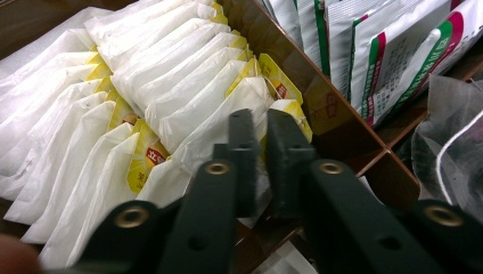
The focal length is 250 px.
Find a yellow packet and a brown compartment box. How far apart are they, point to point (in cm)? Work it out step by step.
Yellow packet: at (284, 90), depth ≈ 12.0 cm
Brown compartment box: at (348, 142), depth ≈ 10.4 cm
Difference in the image plane ≈ 3.4 cm
Depth difference = 12.0 - 10.4 = 1.6 cm
Total distance = √(difference in the image plane² + depth difference²) = √(3.4² + 1.6²) = 3.8 cm
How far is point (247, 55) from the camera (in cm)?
12.1
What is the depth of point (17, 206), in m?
0.088
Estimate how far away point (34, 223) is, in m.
0.087
